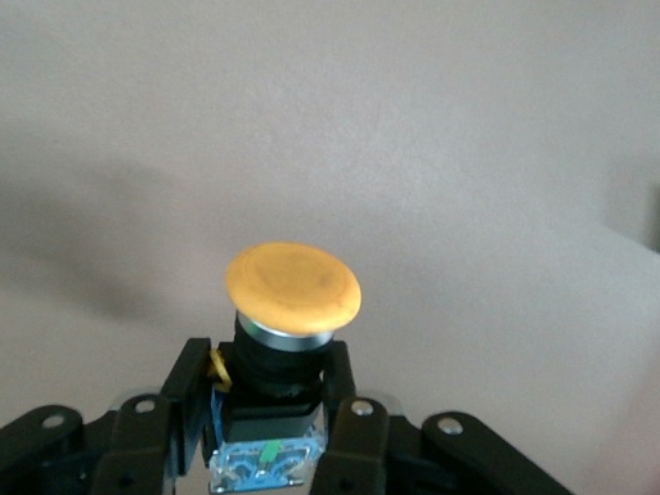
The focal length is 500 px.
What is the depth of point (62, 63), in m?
0.237
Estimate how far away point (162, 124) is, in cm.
25.7
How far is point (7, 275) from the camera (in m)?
0.251
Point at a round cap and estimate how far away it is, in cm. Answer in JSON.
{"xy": [295, 289], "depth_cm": 13.5}
